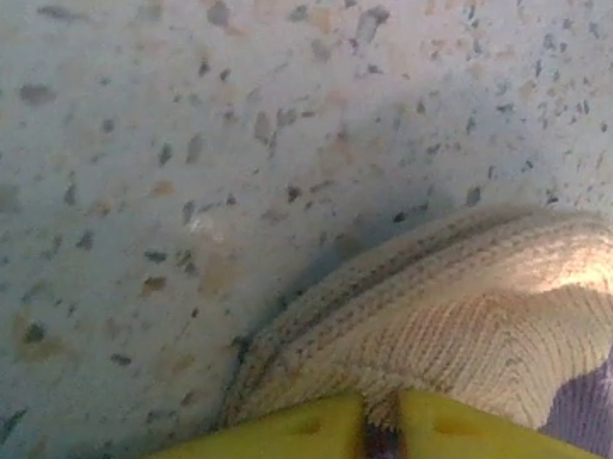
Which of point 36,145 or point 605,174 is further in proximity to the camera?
point 605,174

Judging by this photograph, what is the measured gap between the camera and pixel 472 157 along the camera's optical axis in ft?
0.340

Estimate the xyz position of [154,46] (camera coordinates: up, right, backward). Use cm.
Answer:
(1.9, -1.5, -6.7)

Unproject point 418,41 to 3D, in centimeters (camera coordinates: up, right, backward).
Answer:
(2.6, 1.6, -9.0)

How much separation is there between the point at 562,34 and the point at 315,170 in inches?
2.27

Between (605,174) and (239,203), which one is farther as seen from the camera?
(605,174)

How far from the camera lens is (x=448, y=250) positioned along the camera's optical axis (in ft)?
0.285

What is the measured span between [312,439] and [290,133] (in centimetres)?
3.5

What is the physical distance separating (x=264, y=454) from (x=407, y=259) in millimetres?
30

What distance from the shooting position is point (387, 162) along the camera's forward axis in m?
0.092

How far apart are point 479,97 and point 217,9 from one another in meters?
0.048

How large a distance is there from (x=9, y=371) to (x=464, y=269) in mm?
54

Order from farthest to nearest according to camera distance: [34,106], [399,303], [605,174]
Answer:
[605,174] > [399,303] > [34,106]

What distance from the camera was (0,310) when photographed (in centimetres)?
6.6

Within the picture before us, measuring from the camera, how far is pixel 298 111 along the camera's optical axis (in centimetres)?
8.1

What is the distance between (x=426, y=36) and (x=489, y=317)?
0.041 metres

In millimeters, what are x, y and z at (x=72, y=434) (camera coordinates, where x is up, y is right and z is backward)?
(-22, -25, -74)

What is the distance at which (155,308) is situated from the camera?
0.076 metres

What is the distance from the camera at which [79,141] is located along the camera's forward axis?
0.066 m

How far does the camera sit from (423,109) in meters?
0.094

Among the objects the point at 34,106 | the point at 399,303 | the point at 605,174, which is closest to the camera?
the point at 34,106

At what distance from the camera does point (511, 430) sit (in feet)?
0.248
